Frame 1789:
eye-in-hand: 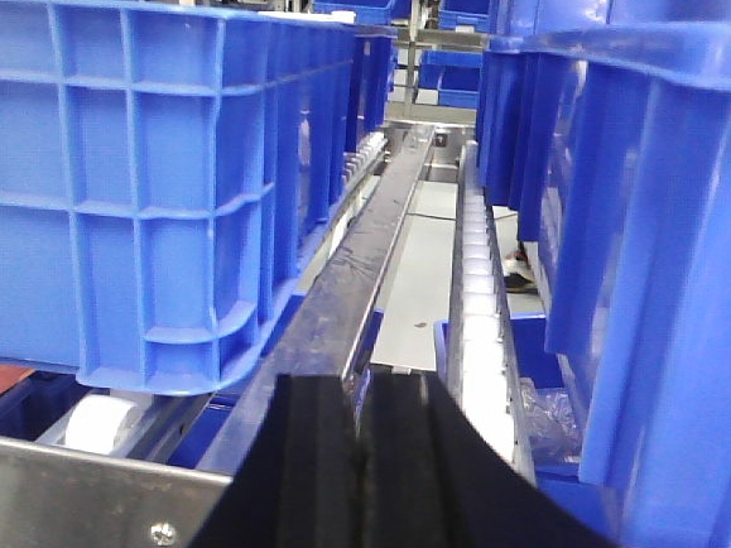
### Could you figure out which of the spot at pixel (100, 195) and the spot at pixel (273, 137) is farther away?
the spot at pixel (273, 137)

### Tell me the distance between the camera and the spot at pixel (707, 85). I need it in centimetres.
14.3 centimeters

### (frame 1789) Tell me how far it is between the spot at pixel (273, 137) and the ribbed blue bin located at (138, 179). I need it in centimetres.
8.1 centimeters

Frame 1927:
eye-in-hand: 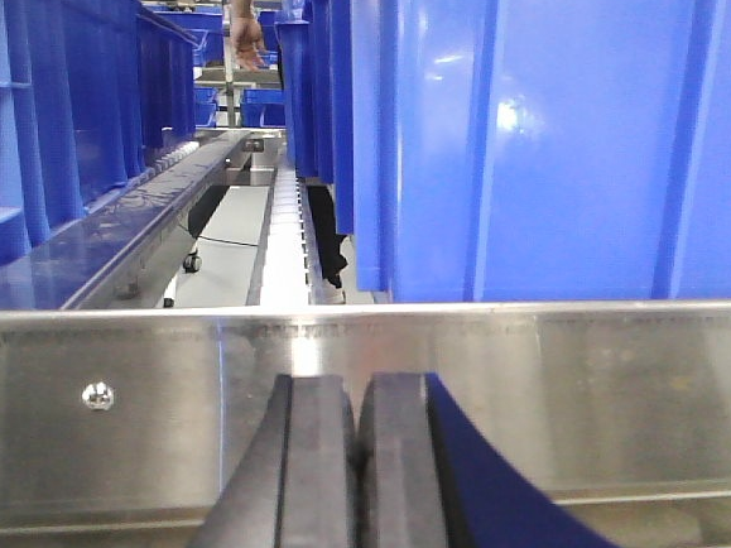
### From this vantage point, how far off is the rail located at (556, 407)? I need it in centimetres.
21.4 centimeters

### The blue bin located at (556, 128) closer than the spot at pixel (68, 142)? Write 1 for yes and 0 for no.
1

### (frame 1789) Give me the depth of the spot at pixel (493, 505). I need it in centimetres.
7.6 centimeters

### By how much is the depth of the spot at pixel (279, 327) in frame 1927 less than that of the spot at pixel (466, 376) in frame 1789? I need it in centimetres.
14.1 centimeters

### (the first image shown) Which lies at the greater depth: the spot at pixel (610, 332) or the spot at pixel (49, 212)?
the spot at pixel (49, 212)

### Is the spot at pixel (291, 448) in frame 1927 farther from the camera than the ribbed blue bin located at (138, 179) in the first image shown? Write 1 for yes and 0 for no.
0

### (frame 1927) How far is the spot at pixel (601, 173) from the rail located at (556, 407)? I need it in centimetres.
8.0 centimeters

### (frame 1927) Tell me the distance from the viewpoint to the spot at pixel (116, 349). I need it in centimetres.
18.9 centimeters

